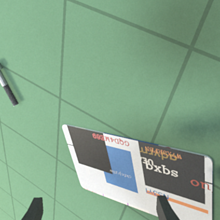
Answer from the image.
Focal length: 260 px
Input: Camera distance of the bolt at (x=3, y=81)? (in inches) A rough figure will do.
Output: The camera is 6 in from the bolt at (x=3, y=81).
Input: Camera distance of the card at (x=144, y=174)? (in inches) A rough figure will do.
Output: The camera is 5 in from the card at (x=144, y=174).
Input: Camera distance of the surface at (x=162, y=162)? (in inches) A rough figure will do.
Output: The camera is 5 in from the surface at (x=162, y=162).
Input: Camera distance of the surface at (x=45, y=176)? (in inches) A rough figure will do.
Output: The camera is 8 in from the surface at (x=45, y=176).
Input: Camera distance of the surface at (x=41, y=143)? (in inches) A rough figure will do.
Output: The camera is 7 in from the surface at (x=41, y=143).
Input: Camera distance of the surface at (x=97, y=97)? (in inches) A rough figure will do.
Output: The camera is 5 in from the surface at (x=97, y=97).
